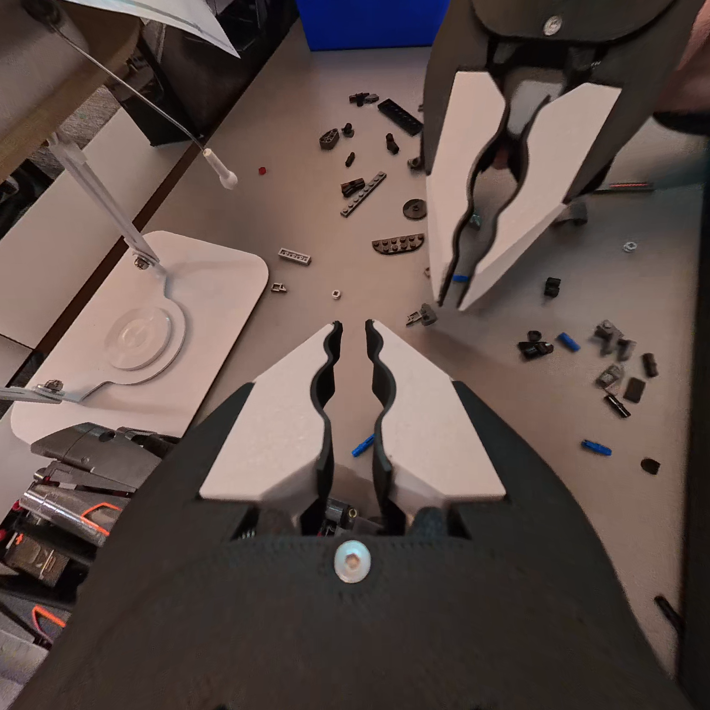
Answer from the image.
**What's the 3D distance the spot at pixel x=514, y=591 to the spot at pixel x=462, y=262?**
9.9 inches

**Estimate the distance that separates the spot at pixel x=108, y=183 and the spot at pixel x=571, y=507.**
20.4 inches

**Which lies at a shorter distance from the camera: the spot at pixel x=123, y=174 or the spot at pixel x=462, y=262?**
the spot at pixel x=462, y=262

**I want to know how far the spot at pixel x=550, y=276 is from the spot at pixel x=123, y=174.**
19.1 inches

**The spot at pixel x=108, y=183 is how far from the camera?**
14.3 inches

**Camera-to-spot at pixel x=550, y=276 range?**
9.5 inches

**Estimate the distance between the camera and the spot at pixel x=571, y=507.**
2.4 inches

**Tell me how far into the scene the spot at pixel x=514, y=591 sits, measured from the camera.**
1.8 inches

